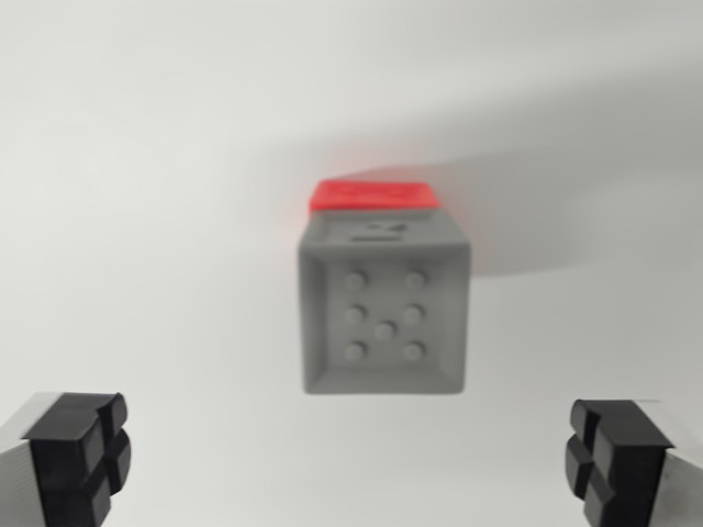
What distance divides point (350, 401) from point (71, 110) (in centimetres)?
20.5

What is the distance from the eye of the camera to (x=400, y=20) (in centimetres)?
25.6

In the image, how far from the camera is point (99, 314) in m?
0.297

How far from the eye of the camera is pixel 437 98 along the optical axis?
0.868ft

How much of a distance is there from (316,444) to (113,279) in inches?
5.62

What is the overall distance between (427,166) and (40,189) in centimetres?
19.3

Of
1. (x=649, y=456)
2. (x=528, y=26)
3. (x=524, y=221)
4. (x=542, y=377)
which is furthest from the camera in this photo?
(x=542, y=377)

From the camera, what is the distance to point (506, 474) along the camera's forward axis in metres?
0.322

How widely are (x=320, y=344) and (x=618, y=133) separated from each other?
18.3 centimetres

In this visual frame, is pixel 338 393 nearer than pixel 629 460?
No

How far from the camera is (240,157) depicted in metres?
0.273

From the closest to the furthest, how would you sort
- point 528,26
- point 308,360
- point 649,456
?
point 649,456
point 308,360
point 528,26

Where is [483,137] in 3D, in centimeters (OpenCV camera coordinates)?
(6.0, -6.2, 26.9)

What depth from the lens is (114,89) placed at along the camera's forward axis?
265 mm

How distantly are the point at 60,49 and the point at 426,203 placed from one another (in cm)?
18.5

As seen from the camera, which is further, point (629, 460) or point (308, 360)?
point (308, 360)

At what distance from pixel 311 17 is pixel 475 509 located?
28.2cm

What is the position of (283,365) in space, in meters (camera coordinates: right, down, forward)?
(-0.041, 0.054, 0.304)

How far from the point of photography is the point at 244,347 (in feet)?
0.989

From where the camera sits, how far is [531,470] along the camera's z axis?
321 mm

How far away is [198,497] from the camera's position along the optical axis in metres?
0.328

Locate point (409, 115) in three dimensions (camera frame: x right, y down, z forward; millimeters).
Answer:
(24, -72, 267)

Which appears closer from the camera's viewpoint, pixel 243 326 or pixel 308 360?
pixel 308 360
